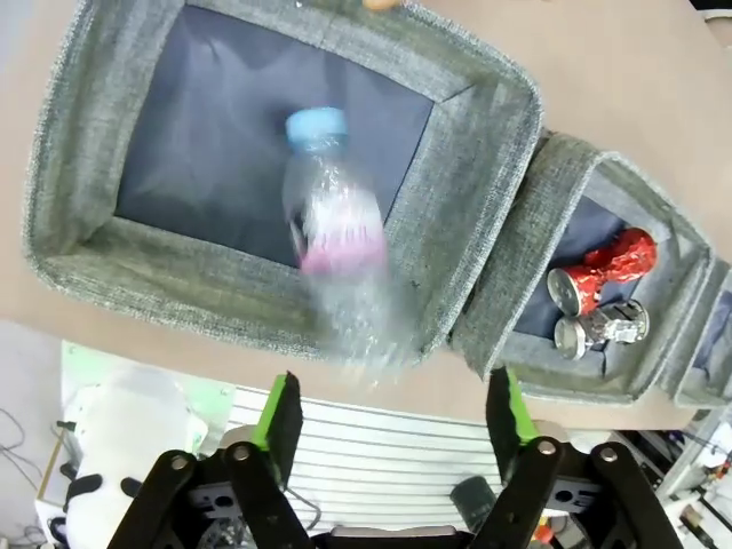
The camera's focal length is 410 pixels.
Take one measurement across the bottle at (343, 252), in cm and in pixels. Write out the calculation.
True size ≈ 18.6 cm
Edges: (304, 111), (377, 374)
Size in pixels = √((377 - 304)² + (374 - 111)²) = 273 px
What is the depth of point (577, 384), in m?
0.420
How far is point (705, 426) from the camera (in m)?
1.264
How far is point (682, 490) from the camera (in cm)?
138.4
